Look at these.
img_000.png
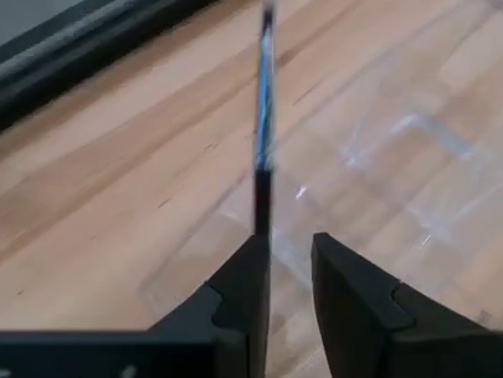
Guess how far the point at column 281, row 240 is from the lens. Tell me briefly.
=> I'd say 20.4cm.
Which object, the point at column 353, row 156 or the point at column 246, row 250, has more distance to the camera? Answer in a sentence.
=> The point at column 353, row 156 is the more distant one.
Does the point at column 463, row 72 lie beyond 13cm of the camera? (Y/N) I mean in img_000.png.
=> Y
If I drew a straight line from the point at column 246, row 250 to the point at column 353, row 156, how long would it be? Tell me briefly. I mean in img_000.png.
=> Around 14.8cm.
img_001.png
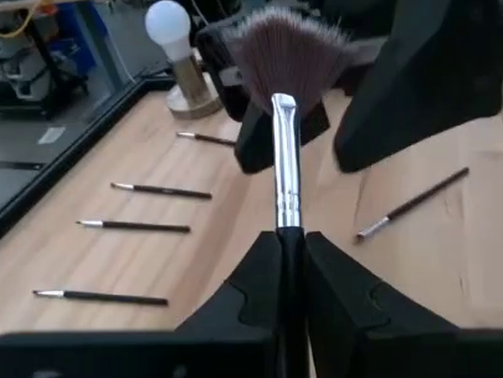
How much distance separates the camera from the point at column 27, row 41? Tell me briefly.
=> About 267.3cm.
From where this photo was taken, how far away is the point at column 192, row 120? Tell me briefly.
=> Estimated at 58.5cm.
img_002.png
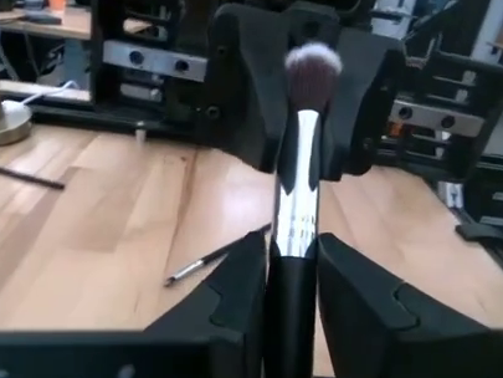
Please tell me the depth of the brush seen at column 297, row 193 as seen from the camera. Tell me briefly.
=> 10.7cm or so.
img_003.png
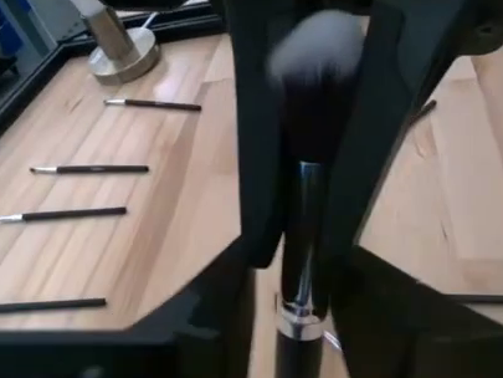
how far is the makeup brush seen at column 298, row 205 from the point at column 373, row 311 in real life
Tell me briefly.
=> approx 2.4cm
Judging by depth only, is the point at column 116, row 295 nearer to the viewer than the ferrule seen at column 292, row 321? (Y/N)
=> N
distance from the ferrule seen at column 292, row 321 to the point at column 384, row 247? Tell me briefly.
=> My estimate is 18.8cm.
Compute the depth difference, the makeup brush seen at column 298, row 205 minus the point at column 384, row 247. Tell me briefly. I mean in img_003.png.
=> Depth difference is -17.8cm.
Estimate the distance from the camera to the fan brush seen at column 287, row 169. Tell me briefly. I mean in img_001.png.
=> Around 10.6cm.
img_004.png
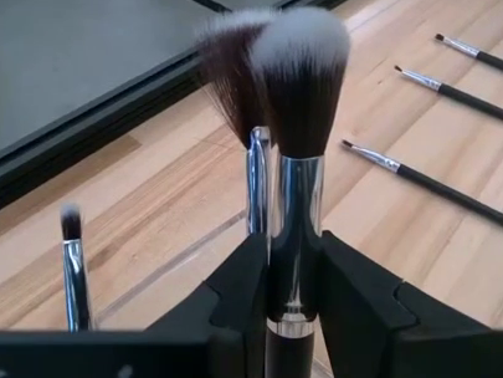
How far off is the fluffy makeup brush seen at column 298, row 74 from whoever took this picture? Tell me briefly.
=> Roughly 7.7cm from the viewpoint.
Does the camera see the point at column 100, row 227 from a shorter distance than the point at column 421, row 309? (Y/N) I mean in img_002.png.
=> N
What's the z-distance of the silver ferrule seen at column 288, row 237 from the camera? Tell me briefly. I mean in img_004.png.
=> Approximately 8.9cm.
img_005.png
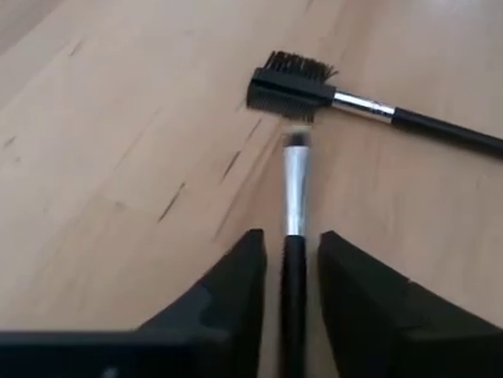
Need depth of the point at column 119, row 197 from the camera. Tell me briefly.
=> 8.7cm.
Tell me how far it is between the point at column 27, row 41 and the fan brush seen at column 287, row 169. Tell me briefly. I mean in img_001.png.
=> approx 313.4cm
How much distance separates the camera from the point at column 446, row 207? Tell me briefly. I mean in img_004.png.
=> Looks like 22.0cm.
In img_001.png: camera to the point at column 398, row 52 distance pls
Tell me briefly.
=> The point at column 398, row 52 sits about 12.8cm away.
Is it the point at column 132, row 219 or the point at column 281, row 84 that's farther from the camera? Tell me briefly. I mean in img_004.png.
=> The point at column 132, row 219 is the farther one.
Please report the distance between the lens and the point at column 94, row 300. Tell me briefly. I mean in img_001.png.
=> Roughly 36.1cm from the viewpoint.
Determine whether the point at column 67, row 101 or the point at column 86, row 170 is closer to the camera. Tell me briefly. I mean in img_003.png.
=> The point at column 86, row 170 sits closer.
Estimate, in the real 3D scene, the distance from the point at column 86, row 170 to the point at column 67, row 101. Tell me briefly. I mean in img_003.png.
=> Roughly 16.5cm in a straight line.
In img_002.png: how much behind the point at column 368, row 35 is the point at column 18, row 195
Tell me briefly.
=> Depth difference is 24.1cm.
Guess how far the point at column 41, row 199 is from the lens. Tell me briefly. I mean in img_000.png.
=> Roughly 21.2cm.
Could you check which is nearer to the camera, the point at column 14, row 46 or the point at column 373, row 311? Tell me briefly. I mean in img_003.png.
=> The point at column 373, row 311 is nearer.
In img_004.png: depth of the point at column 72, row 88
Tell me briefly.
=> The point at column 72, row 88 sits about 171.9cm away.
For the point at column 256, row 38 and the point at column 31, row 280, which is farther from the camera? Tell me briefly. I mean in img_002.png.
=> The point at column 31, row 280 is further.
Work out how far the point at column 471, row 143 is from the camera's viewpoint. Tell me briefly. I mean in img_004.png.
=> Approximately 25.1cm.
